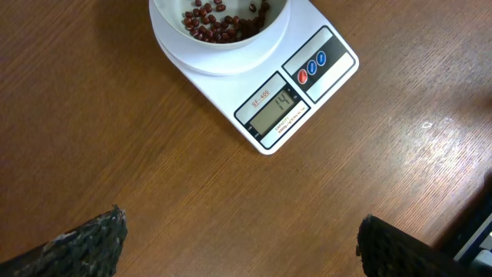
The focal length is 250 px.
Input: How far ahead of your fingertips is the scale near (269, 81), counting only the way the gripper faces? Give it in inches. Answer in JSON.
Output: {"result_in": 7.8}
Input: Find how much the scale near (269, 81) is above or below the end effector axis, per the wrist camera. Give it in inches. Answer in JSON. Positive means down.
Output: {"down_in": -0.4}
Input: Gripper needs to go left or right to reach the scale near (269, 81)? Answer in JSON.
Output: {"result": "right"}
